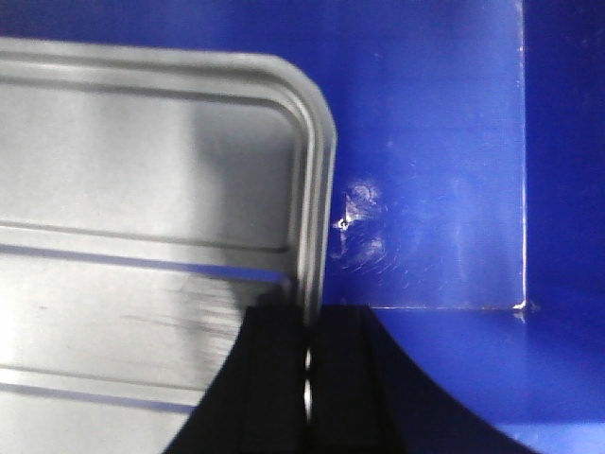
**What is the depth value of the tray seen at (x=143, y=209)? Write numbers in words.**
Thirteen centimetres

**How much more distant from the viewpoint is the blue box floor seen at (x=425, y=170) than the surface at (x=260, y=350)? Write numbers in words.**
Twenty-two centimetres

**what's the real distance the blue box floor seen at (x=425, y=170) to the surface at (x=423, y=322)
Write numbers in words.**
Ten centimetres

